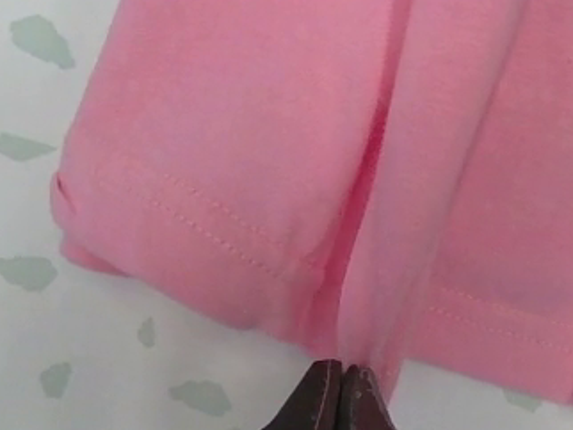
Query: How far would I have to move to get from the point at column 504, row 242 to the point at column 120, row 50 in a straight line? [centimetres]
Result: About 10.5 cm.
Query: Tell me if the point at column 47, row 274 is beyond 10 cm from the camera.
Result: Yes.
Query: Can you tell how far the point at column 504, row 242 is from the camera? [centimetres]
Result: Around 17.3 cm.
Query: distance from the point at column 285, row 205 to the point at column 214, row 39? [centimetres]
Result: approx 4.3 cm
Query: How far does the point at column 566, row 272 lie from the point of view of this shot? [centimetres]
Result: Roughly 17.1 cm.
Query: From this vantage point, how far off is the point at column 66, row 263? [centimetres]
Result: The camera is 19.1 cm from the point at column 66, row 263.
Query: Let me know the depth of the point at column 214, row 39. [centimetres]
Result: 17.1 cm.
